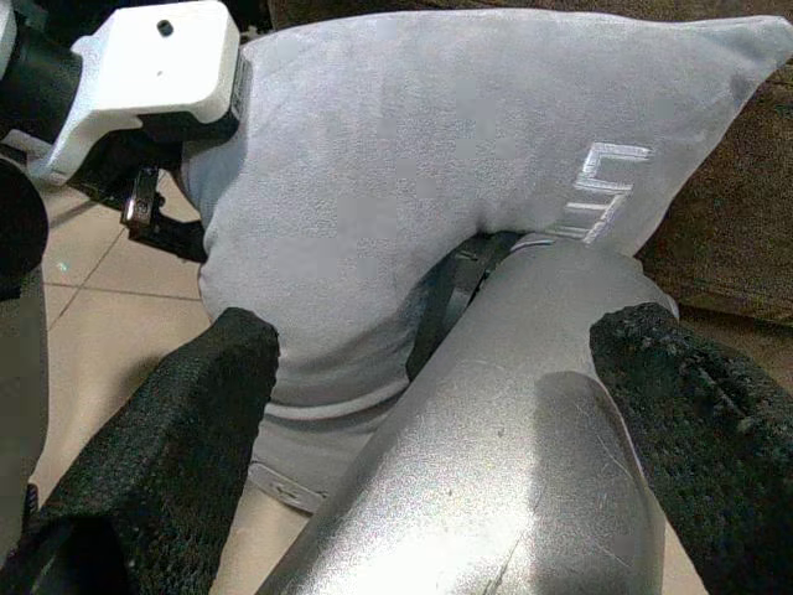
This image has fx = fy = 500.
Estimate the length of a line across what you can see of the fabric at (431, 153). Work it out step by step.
Real span ≈ 22.4 cm
Edges: (202, 291), (649, 23)
Apparent span = √((649 - 202)² + (291 - 23)²) = 521 px
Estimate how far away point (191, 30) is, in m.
0.190
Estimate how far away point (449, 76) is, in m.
0.190
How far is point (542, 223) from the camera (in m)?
0.216
